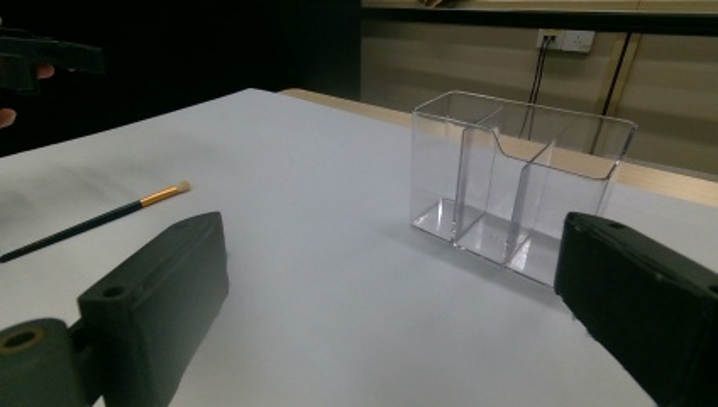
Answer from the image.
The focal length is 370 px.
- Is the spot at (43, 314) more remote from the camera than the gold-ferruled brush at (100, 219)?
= no
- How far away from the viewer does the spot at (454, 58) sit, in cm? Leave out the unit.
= 152.7
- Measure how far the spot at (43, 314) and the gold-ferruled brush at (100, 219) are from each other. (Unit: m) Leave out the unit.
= 0.111
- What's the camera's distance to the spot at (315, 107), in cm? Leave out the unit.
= 58.9
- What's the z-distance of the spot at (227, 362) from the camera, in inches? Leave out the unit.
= 8.2
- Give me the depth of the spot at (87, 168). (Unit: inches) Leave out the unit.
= 17.2
